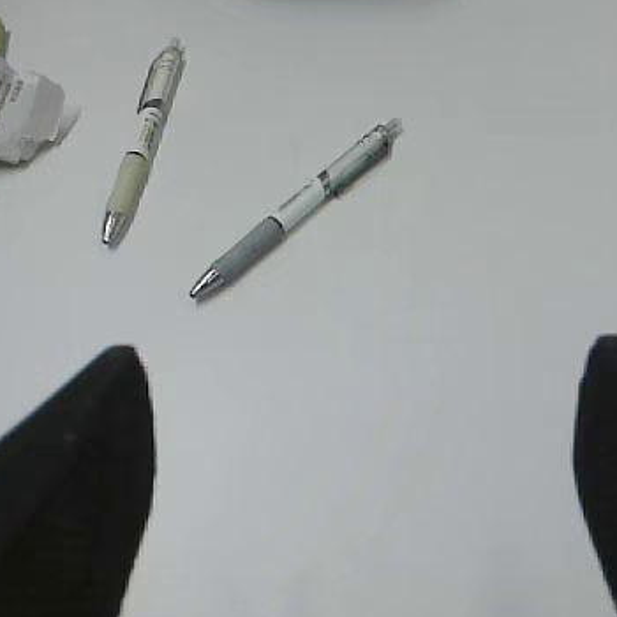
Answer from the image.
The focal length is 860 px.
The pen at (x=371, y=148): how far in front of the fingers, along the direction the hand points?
31.4 centimetres
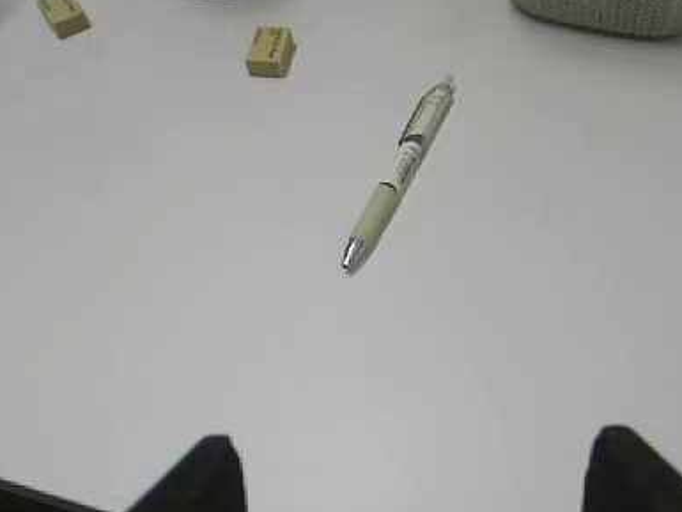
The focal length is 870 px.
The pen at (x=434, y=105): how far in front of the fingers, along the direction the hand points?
38.4 centimetres
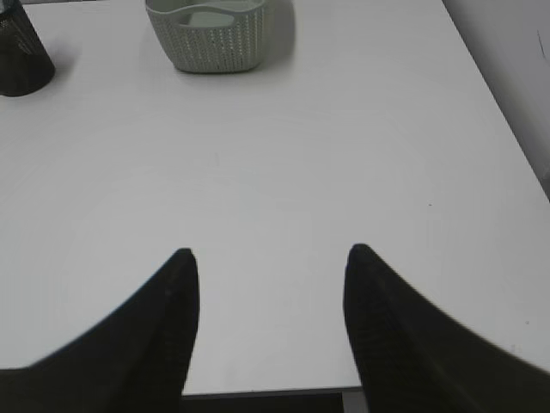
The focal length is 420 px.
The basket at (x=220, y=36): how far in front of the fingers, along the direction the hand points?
40.8 centimetres
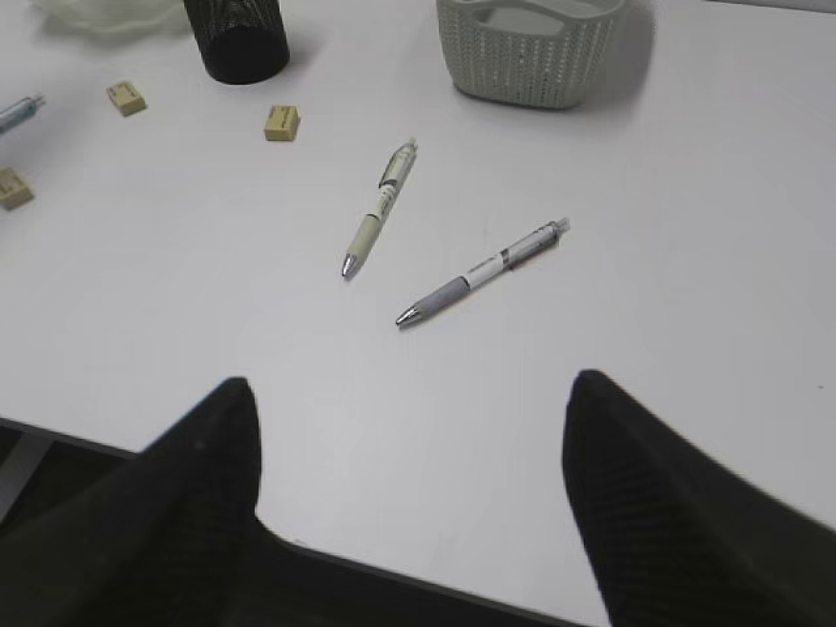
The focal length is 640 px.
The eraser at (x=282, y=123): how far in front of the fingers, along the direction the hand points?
42.4 centimetres
